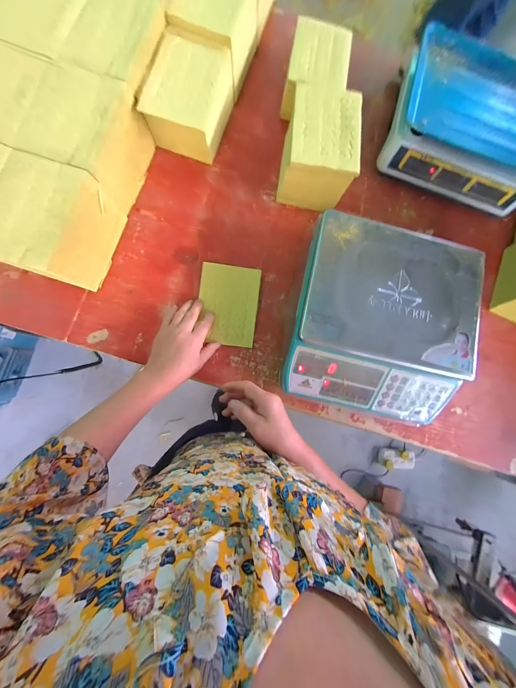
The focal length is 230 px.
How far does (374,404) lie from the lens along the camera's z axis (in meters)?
0.42

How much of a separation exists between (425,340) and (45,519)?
53.1cm

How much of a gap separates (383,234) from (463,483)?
6.547 ft

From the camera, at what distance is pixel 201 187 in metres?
0.48

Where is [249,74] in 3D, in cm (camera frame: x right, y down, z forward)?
(-2.1, -61.7, 53.2)

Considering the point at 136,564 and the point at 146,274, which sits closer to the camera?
the point at 136,564

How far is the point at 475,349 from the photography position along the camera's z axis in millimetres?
385

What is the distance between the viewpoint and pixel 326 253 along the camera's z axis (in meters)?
0.38

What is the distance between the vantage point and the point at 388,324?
14.83 inches

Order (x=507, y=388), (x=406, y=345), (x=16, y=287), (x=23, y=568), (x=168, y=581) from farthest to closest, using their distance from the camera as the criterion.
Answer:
(x=507, y=388)
(x=16, y=287)
(x=406, y=345)
(x=23, y=568)
(x=168, y=581)

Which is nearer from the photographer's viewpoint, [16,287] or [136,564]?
[136,564]

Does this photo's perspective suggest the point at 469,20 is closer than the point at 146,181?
No

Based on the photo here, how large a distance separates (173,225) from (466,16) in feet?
5.61

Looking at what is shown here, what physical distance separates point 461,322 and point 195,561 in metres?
0.48

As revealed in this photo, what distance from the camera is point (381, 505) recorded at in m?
1.09

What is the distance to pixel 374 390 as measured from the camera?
0.41 meters

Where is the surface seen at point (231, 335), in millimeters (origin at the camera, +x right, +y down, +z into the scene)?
(-51, -17, 448)

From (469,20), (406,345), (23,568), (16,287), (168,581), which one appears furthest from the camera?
(469,20)

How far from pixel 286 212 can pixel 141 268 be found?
317 mm

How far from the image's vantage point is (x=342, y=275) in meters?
0.38

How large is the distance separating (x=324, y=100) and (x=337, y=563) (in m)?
0.62

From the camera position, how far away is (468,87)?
45.0 cm

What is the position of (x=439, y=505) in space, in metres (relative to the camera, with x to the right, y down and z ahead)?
(1.084, 0.962, 1.388)
